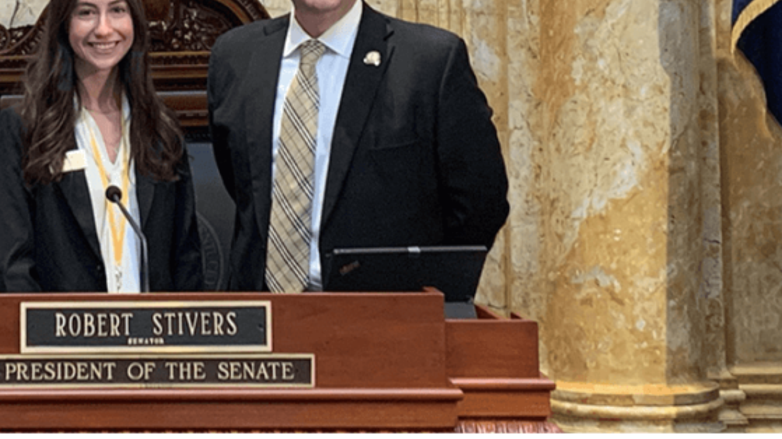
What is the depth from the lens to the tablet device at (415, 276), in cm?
207.0
